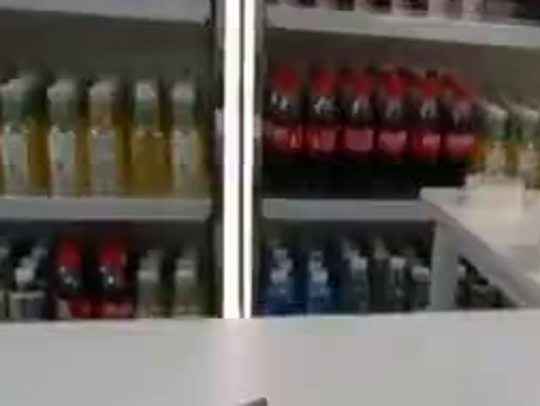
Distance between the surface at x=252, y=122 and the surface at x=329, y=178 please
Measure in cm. Somewhere around 24.2 cm.
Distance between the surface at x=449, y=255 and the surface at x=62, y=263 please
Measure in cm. Somewhere around 72.2 cm.
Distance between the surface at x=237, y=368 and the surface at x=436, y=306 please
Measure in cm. Somewhere around 79.6 cm.
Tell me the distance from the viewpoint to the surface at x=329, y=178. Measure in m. Close to 1.429 m.
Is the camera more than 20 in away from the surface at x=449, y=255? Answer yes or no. Yes
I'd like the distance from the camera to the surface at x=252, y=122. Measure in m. It's about 1.258 m away.
